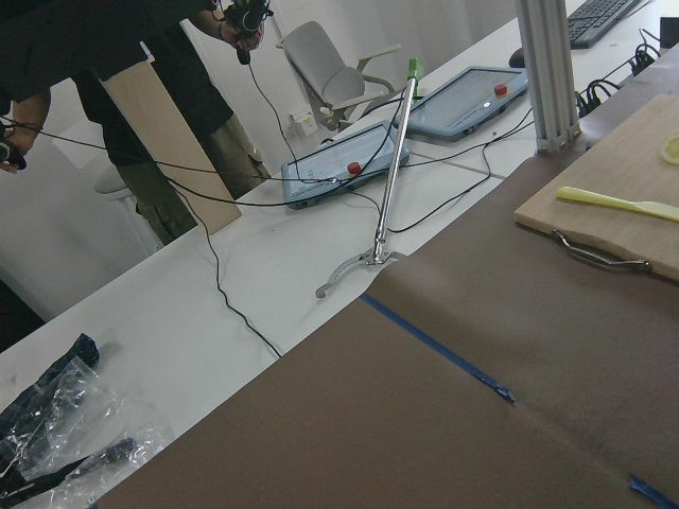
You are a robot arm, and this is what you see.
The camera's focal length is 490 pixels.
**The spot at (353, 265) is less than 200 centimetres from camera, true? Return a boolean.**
True

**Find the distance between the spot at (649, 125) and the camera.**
72.5 centimetres.

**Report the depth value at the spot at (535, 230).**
63.7 centimetres.

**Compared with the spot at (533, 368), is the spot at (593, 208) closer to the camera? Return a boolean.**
False

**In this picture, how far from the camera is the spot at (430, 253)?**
68.6 centimetres.

